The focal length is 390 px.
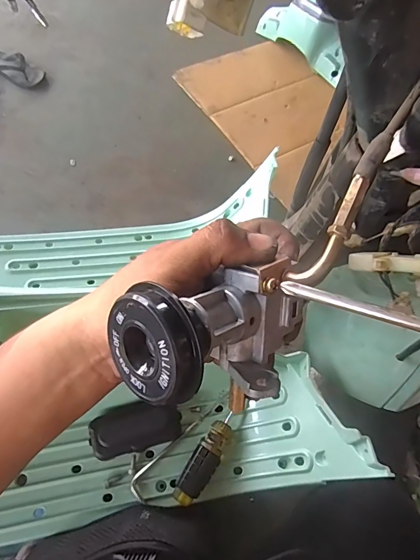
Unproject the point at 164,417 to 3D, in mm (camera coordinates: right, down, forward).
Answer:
(-56, 167, 471)

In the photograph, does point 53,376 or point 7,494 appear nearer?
point 53,376

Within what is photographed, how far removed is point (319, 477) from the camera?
0.410 meters

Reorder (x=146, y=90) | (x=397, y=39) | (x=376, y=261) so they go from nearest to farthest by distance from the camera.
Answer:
(x=397, y=39) → (x=376, y=261) → (x=146, y=90)

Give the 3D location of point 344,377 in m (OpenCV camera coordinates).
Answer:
(0.156, 0.114, 0.456)

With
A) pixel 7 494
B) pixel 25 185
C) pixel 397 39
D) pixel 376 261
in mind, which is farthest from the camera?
pixel 25 185

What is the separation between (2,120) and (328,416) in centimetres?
123.5

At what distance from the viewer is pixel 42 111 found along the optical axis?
1.210m

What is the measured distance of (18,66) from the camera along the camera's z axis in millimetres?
1265

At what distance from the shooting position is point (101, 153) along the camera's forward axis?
113.3 cm

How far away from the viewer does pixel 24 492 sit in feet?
1.462

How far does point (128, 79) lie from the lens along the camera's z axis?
1.275 metres

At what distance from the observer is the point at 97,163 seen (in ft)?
3.676

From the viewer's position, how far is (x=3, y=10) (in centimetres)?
140.8

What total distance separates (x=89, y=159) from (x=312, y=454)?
1.000 m

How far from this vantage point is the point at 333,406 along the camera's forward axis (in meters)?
0.827

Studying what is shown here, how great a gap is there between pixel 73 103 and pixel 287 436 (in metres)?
1.207

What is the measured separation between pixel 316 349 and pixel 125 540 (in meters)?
0.291

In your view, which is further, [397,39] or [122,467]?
[122,467]

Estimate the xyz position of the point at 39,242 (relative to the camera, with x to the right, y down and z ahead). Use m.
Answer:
(-0.269, -0.059, 0.609)

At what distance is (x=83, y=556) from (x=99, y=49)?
56.57 inches

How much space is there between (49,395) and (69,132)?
1114 mm

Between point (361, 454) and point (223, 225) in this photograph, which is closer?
point (223, 225)
